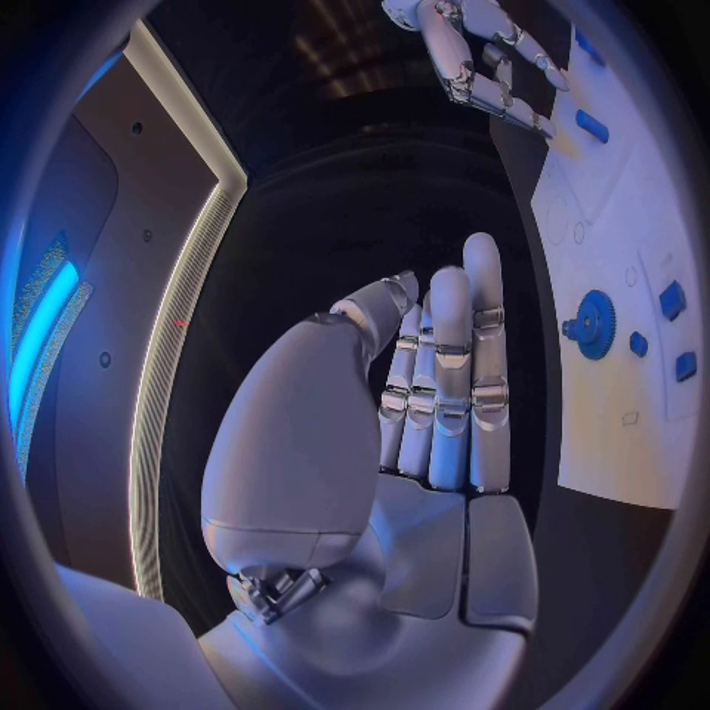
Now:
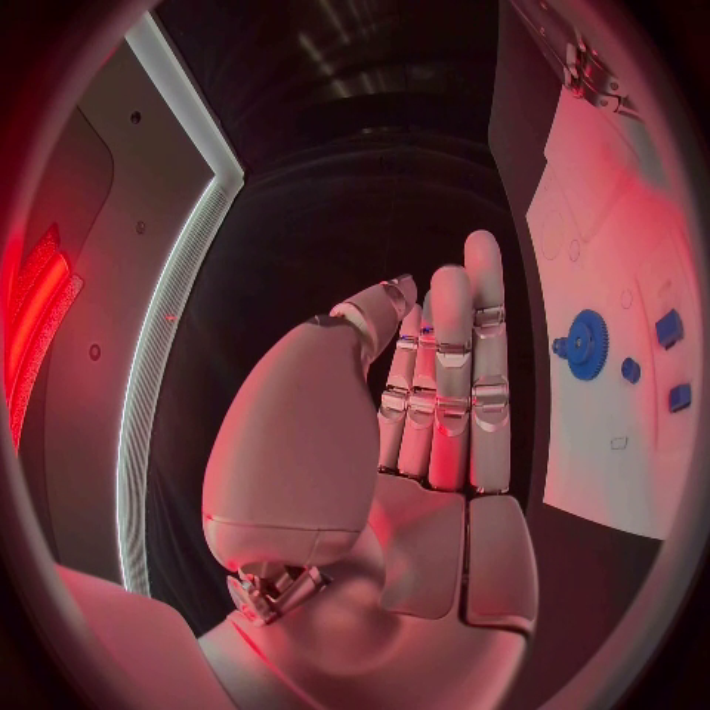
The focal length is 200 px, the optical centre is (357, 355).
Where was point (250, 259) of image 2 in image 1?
[257, 261]
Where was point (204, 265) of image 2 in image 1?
[211, 270]
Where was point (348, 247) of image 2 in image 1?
[354, 244]
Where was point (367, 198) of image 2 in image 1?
[371, 195]
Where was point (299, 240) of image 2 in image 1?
[305, 239]
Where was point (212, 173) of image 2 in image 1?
[216, 179]
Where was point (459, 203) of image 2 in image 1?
[463, 194]
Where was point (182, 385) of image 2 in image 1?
[193, 388]
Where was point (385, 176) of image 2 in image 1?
[388, 172]
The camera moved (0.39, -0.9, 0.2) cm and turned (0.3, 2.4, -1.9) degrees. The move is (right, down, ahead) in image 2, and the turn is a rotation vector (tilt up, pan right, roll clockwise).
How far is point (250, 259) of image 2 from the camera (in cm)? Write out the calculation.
Same point in image 1: (257, 261)
Lens distortion: too large to triangulate
Depth by eye ≈ 89.2 cm
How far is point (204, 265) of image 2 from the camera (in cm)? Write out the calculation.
Same point in image 1: (211, 270)
Lens distortion: too large to triangulate
Depth by eye ≈ 112.0 cm
